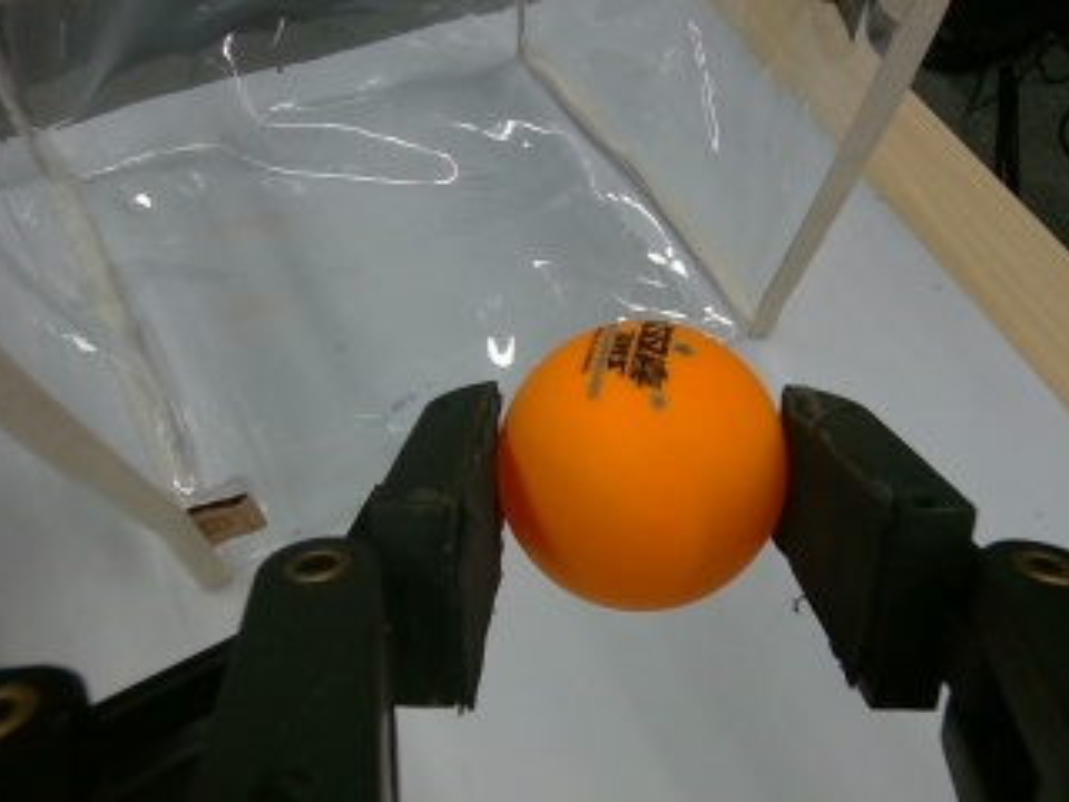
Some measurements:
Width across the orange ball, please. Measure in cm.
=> 3.3
